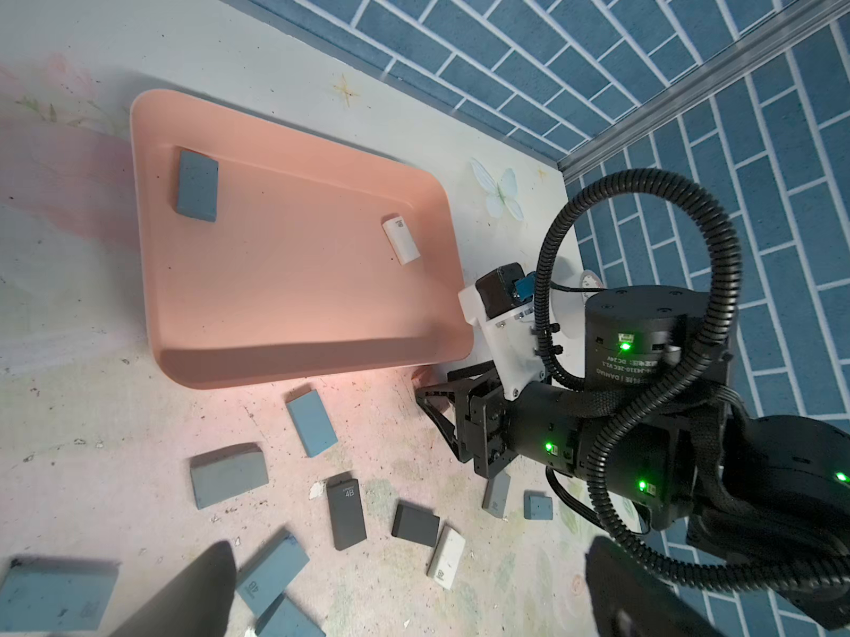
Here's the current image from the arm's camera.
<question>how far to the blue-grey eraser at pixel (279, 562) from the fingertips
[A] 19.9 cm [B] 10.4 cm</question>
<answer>A</answer>
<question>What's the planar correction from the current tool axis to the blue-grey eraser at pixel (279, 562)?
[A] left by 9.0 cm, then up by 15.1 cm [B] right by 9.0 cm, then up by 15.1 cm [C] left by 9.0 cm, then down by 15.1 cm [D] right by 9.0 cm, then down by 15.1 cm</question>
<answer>C</answer>
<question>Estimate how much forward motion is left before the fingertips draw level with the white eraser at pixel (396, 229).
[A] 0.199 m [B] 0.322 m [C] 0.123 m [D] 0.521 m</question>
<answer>B</answer>
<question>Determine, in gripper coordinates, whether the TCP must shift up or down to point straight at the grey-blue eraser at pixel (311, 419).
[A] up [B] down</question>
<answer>B</answer>
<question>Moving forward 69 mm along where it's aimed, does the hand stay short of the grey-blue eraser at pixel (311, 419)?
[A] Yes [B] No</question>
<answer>A</answer>
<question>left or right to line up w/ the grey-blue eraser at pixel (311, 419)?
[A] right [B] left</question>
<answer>B</answer>
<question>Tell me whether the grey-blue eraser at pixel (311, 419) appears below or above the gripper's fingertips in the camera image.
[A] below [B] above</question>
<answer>B</answer>
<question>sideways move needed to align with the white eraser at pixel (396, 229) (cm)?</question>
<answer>left by 1.5 cm</answer>
